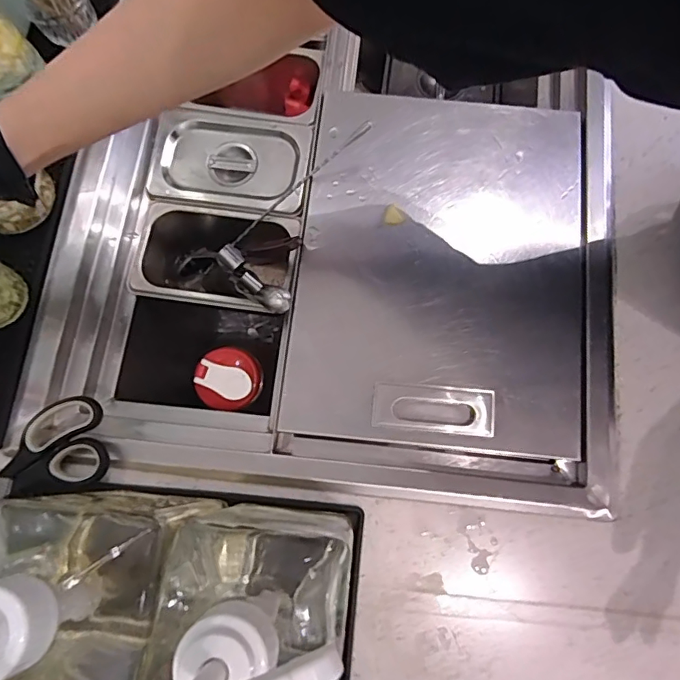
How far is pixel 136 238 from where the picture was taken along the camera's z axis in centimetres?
53.6

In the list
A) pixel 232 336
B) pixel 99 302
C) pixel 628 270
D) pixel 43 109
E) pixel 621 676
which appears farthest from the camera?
pixel 232 336

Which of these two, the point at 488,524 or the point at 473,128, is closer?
the point at 488,524

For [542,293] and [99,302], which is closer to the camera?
[542,293]

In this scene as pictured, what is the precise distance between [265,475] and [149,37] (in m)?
0.326

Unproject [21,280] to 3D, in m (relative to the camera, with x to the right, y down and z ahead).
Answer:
(-0.286, -0.053, 0.465)

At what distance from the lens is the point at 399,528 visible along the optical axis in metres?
0.415

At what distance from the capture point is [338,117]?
51.1 cm

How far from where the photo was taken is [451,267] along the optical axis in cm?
47.1

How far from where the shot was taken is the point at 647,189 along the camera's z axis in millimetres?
477

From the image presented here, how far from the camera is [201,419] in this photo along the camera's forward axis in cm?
48.2

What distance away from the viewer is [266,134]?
54.9cm

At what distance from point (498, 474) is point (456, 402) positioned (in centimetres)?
7.4

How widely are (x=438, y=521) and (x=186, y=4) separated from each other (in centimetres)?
40.3

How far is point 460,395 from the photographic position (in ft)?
1.452

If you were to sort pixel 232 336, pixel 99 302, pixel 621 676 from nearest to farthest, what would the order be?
1. pixel 621 676
2. pixel 99 302
3. pixel 232 336

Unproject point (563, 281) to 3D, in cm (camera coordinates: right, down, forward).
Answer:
(21.2, -5.5, 46.0)

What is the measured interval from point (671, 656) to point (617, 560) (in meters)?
0.081

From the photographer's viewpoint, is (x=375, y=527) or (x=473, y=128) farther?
(x=473, y=128)

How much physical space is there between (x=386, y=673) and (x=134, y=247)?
0.465 metres

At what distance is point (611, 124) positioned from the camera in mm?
485

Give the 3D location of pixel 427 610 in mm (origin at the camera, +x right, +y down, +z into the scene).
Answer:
(71, 220, 397)

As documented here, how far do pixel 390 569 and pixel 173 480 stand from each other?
19.9 cm
